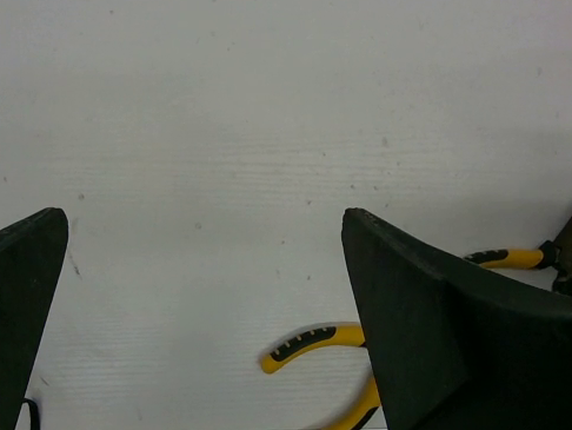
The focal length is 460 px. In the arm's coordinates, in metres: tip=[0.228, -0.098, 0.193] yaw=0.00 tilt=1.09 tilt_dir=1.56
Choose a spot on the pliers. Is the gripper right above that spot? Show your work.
Pliers: pixel (559, 252)
Spot straight below the gripper: (211, 244)
Error right in the picture ≈ 0.258 m
Error up in the picture ≈ -0.009 m
Picture right, in the arm's axes = (cos(yaw), sin(yaw)) = (cos(0.00), sin(0.00)) = (1.000, 0.000)
Picture up, in the arm's axes = (-sin(yaw), cos(yaw)) = (0.000, 1.000)
Move = error right × picture right + error up × picture up = 0.258 × (1.000, 0.000) + (-0.009) × (0.000, 1.000) = (0.258, -0.009) m
Goal = tip + move = (0.228, -0.098) + (0.258, -0.009) = (0.486, -0.107) m
Distance to move = √(0.258² + (-0.009)²) = 0.258 m
Lined up (within 0.02 m)? 0.258 ≥ 0.02, so no
